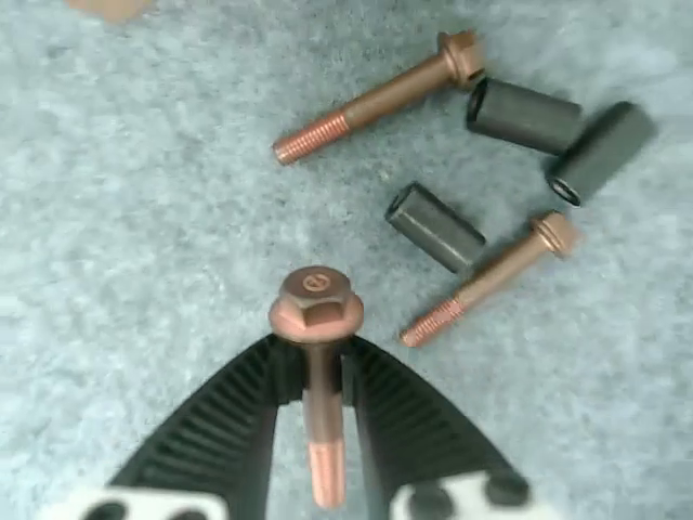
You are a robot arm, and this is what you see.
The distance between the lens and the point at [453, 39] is 6.1 in.
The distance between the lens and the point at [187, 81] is 6.7 in.
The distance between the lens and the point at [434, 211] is 6.7 in.
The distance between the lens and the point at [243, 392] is 4.0 in.
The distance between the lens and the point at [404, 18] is 6.6 in.
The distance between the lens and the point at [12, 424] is 8.0 in.
